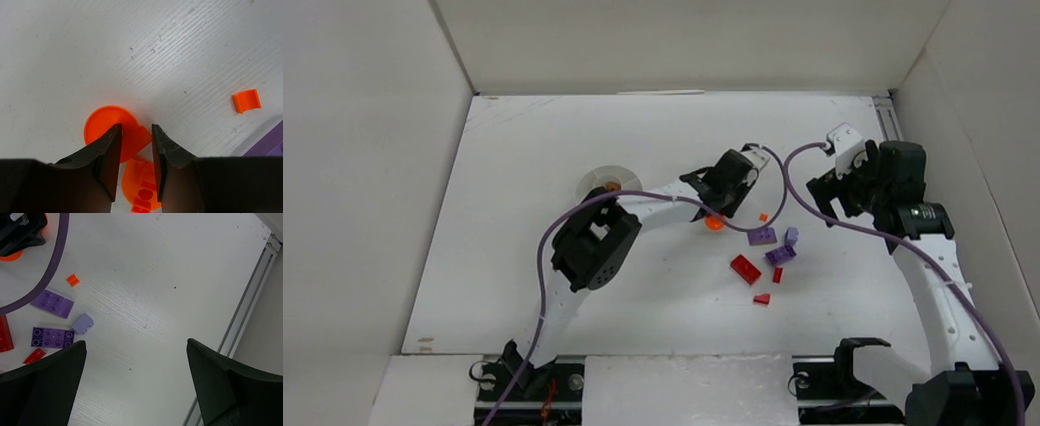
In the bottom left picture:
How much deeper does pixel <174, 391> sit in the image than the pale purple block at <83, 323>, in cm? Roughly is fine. About 8 centimeters.
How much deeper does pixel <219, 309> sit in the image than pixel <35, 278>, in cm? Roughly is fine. About 11 centimeters.
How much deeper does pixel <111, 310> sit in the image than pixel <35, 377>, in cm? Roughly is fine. About 25 centimeters.
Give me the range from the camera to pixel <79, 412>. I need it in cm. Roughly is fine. About 31 centimeters.
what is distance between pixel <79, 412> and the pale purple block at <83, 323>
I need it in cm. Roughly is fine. About 16 centimeters.
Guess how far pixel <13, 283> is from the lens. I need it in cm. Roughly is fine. About 28 centimeters.
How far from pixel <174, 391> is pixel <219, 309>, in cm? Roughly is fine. About 21 centimeters.
